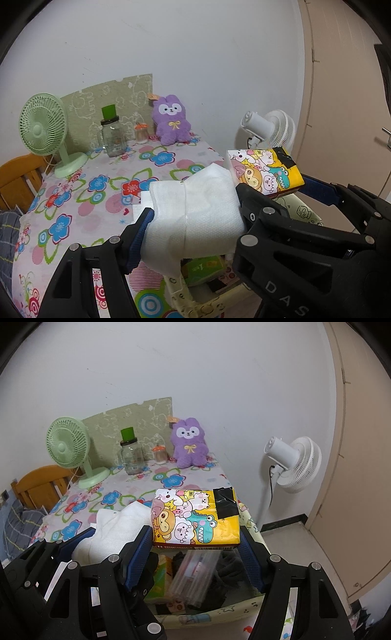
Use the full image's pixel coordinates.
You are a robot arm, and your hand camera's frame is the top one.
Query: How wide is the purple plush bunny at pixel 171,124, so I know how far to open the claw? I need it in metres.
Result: I'd say 0.116 m.
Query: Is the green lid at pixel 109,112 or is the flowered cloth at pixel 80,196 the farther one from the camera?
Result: It's the green lid.
